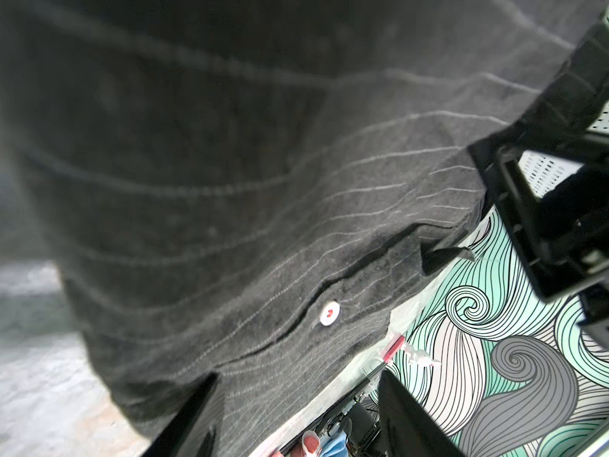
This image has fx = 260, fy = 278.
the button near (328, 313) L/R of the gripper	Right.
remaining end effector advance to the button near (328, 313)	4.0 cm.
